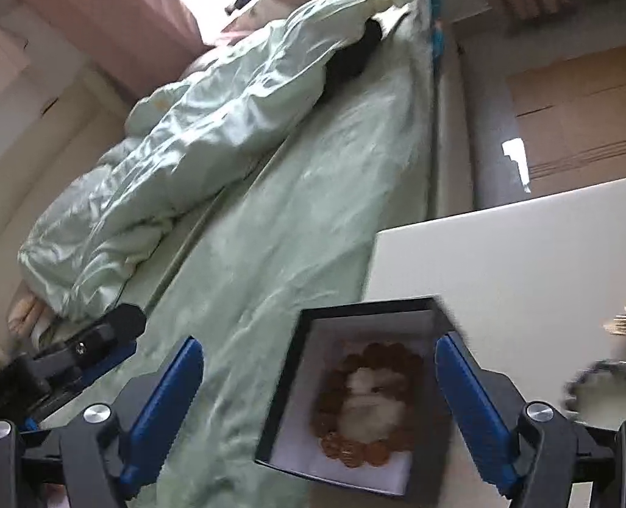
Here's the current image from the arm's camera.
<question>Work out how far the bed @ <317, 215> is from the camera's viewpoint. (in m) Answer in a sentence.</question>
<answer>The depth is 0.452 meters.</answer>
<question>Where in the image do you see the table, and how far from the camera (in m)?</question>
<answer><561, 252>, 0.223 meters</answer>
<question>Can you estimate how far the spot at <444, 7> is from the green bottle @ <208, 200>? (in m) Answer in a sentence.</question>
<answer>There isn't a green bottle in this view.</answer>
